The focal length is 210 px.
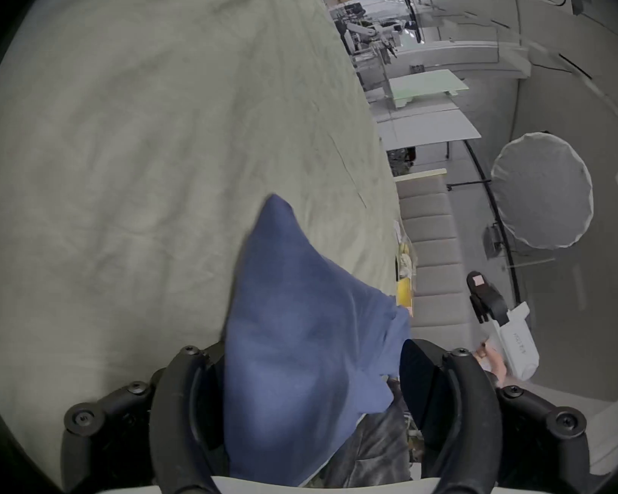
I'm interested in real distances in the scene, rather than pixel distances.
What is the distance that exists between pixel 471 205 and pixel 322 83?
778.1 centimetres

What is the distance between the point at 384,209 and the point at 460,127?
2.973 metres

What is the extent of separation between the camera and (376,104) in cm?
344.2

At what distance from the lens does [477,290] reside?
314mm

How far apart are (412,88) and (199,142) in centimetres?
435.1

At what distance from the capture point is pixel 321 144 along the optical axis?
0.672ft

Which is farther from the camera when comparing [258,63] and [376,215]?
[376,215]

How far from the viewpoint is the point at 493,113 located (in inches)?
185.51

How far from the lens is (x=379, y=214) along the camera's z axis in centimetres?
51.9

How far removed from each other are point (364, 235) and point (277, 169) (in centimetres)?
23.8

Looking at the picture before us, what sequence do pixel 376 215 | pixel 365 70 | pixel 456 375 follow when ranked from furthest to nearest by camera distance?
1. pixel 365 70
2. pixel 376 215
3. pixel 456 375

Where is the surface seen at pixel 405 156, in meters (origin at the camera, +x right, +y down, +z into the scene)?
(1.774, -1.710, 3.525)

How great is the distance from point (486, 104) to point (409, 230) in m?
8.173

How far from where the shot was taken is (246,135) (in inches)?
4.24

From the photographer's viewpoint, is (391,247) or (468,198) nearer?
(391,247)

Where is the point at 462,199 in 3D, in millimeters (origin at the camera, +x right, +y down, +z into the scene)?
(5268, -1646, 6047)

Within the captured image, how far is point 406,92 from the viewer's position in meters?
2.848

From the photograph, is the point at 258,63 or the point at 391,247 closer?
the point at 258,63

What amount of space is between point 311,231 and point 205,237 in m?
0.100

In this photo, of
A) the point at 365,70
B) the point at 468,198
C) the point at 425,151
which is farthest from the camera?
the point at 425,151

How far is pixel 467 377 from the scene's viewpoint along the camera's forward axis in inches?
2.09

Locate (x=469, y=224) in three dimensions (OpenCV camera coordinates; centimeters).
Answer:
(526.3, -74.9, 573.6)

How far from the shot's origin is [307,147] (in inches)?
6.94
